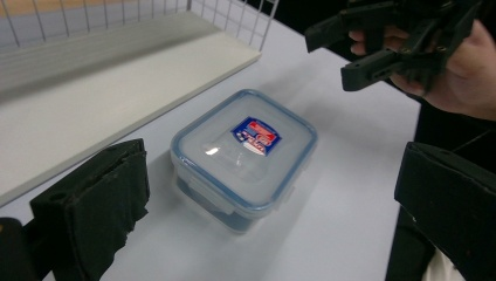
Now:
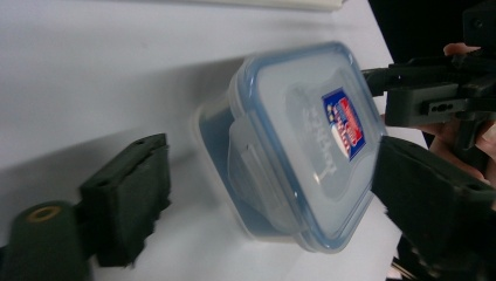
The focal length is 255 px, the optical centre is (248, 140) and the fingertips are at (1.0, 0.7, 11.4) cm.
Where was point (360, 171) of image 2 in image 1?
[279, 158]
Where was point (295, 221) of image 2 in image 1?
[231, 205]
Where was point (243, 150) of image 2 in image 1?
[188, 183]
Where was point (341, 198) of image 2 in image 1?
[262, 179]
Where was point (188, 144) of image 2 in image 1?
[175, 196]
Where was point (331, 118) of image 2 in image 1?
[242, 139]
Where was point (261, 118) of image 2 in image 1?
[188, 163]
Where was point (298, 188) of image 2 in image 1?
[223, 186]
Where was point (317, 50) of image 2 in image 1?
[222, 107]
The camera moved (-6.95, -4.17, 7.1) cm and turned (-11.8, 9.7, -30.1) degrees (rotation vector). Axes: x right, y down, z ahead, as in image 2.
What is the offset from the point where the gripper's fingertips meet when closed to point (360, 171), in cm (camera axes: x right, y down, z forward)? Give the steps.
Match in image 1: (279, 158)
Lens distortion: small
With the camera's turn undone = (279, 158) rotated by (11.8, -9.7, 30.1) degrees = (238, 110)
Disparity in x = 238 − 360 = -122 px
Pixels from centre = 238 − 248 = -10 px
Depth = (focal length × move right − pixels from centre × move ahead) ÷ disparity = (255 × (-6.95) − (-10) × 7.1) ÷ (-122) = (-1772.25 − (-71)) ÷ (-122) = -1701.25 ÷ (-122) = 13.9 cm
Right of the camera = (x − centre x) × depth ÷ focal length = (360 − 248) × 13.9 ÷ 255 = 6.1 cm
Down from the camera = (y − centre y) × depth ÷ focal length = (171 − 140) × 13.9 ÷ 255 = 1.7 cm
From the fingertips = (right, down, depth) − fingertips = (6.1, 1.7, 13.9) − (1.0, 0.7, 11.4) = (5.1, 1.0, 2.5) cm
If I closed now, would that point be between the fingertips? no
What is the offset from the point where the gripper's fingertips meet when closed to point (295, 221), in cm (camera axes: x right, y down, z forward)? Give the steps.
Match in image 1: (231, 205)
Lens distortion: small
With the camera's turn undone = (231, 205) rotated by (11.8, -9.7, 30.1) degrees = (172, 126)
Disparity in x = 172 − 295 = -123 px
Pixels from centre = 172 − 248 = -76 px
Depth = (focal length × move right − pixels from centre × move ahead) ÷ disparity = (255 × (-6.95) − (-76) × 7.1) ÷ (-123) = (-1772.25 − (-539.6)) ÷ (-123) = -1232.65 ÷ (-123) = 10.0 cm
Right of the camera = (x − centre x) × depth ÷ focal length = (295 − 248) × 10.0 ÷ 255 = 1.8 cm
Down from the camera = (y − centre y) × depth ÷ focal length = (221 − 140) × 10.0 ÷ 255 = 3.2 cm
From the fingertips = (right, down, depth) − fingertips = (1.8, 3.2, 10.0) − (1.0, 0.7, 11.4) = (0.8, 2.5, -1.4) cm
If I closed now, would that point be between the fingertips? no
